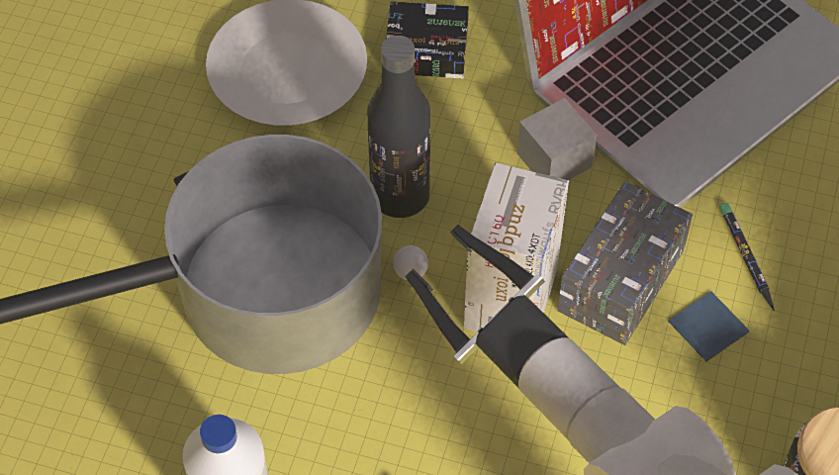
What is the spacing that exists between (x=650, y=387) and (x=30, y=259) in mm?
619

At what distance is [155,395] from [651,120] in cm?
57.9

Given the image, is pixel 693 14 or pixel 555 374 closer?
pixel 555 374

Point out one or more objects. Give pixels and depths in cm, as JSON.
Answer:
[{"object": "cube", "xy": [557, 142], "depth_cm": 168.0}, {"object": "laptop", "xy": [679, 78], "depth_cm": 177.7}]

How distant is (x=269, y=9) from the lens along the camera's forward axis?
5.993 ft

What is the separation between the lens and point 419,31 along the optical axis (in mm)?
1790

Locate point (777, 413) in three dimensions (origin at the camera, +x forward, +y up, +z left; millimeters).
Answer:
(1579, -164, -334)

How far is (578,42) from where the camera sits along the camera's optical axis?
178.0 cm

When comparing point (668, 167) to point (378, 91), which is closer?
point (378, 91)

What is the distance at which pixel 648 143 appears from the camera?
5.684ft

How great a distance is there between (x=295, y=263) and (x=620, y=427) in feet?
1.725

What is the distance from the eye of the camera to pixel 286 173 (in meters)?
1.657

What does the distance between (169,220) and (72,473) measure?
0.813ft

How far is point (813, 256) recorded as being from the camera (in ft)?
5.489

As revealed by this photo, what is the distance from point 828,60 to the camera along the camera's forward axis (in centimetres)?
179.2

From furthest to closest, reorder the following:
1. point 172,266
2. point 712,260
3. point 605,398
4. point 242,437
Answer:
point 712,260 > point 172,266 > point 242,437 > point 605,398

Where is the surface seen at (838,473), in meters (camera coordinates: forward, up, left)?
(1.420, -0.198, -0.352)

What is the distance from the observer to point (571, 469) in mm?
1548
